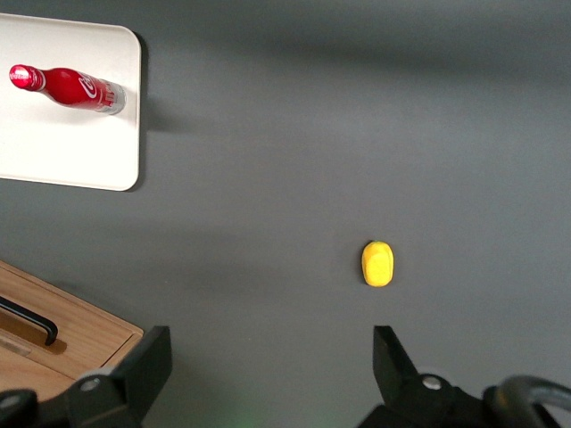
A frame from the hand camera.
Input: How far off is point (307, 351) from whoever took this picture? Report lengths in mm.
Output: 648 millimetres
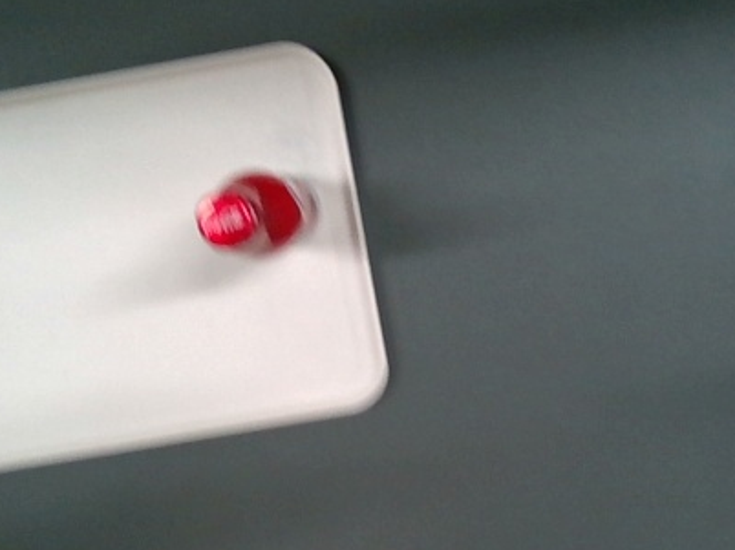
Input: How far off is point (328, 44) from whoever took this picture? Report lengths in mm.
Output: 508 millimetres
